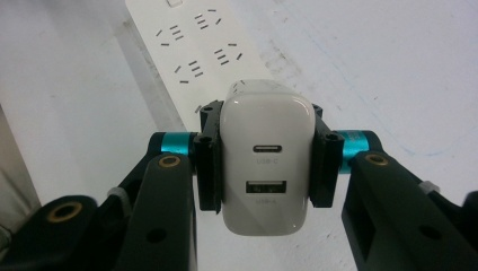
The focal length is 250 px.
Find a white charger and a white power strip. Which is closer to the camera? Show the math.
White charger: pixel (267, 115), depth ~ 8.9 cm
White power strip: pixel (204, 54), depth ~ 21.4 cm
Depths: 8.9 < 21.4
Answer: white charger
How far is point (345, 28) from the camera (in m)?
0.255
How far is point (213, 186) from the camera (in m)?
0.090
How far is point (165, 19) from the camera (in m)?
0.224
